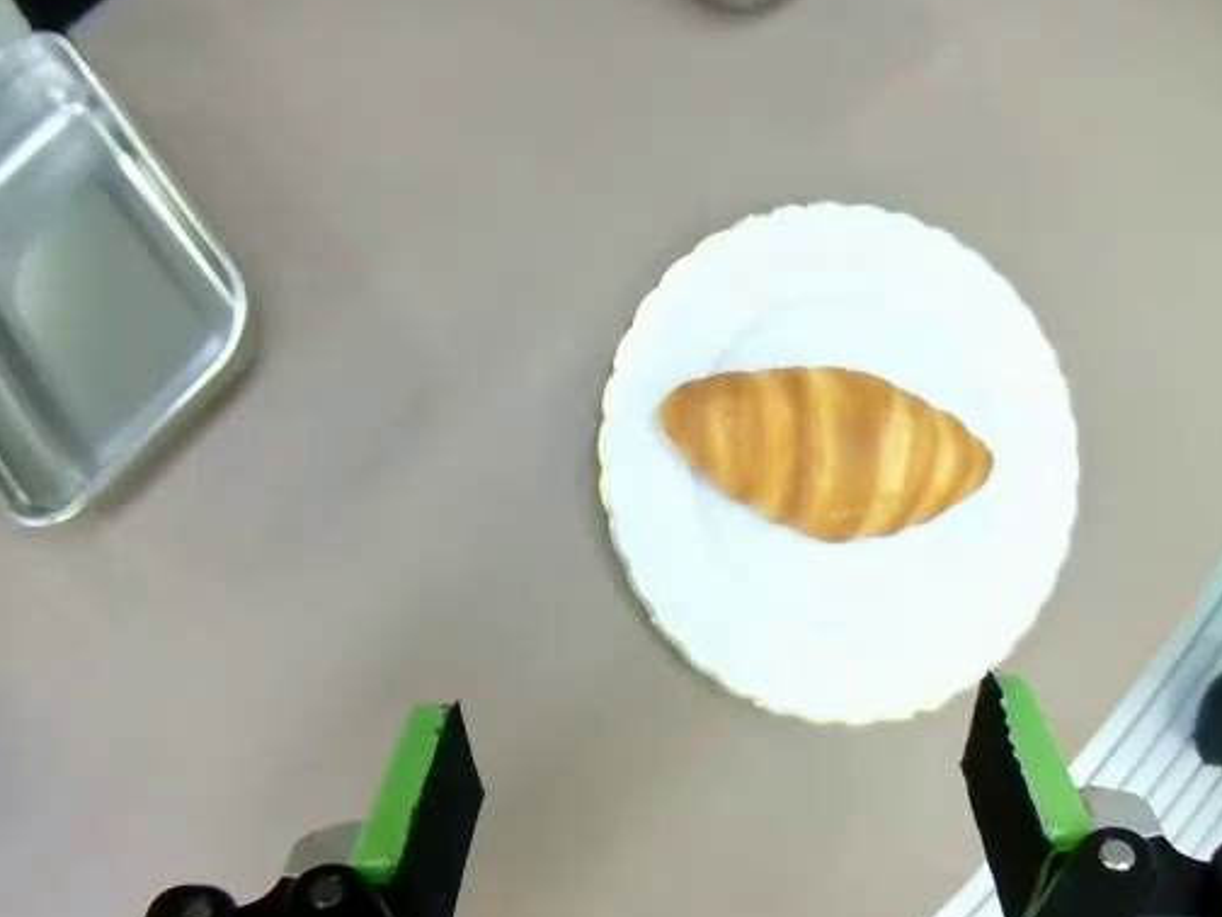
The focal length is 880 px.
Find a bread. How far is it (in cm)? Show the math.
Pixel: (828, 450)
Edge pixels: (695, 381), (944, 511)
Apparent size = sqrt((944 - 695)**2 + (511 - 381)**2) = 281 px
Actual size ~ 11.7 cm
Depth = focal length * actual size / apparent size = 880 * 11.7 / 281 = 36.6 cm
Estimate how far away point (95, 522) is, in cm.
31.5
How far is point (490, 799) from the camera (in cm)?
34.1
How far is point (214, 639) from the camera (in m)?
0.323
